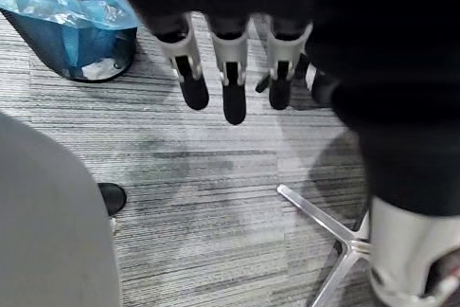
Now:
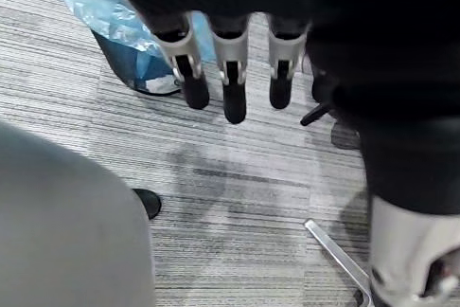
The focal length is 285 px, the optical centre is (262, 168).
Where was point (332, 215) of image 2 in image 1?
[302, 176]
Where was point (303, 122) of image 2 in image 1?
[258, 89]
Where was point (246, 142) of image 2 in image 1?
[203, 118]
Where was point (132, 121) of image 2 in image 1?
[76, 114]
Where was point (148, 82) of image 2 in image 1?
[84, 70]
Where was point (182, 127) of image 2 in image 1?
[132, 112]
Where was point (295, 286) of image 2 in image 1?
[278, 249]
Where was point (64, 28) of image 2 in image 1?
out of view
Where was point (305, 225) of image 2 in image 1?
[277, 191]
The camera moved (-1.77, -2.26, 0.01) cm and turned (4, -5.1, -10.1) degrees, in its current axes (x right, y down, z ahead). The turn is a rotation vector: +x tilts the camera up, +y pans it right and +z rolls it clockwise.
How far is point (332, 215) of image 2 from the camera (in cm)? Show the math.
In image 1: (302, 176)
Lens distortion: small
Without the rotation = (302, 176) rotated by (-4, 5.1, 10.1) degrees = (325, 206)
Parallax in y = 206 - 215 = -9 px, too small to triangulate
Depth: about 67.5 cm
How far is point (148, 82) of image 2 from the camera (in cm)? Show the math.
In image 1: (84, 70)
Lens distortion: small
Without the rotation = (84, 70) rotated by (-4, 5.1, 10.1) degrees = (138, 70)
Parallax in y = 70 - 82 = -12 px
Pixels from centre = 70 - 168 = -98 px
Depth = (focal length * move down - pixels from centre * move ahead) / parallax = (285 * (-2.26) - (-98) * 0.01) / (-12) = (-644.1 - (-0.98)) / (-12) = -643.12 / (-12) = 53.6 cm
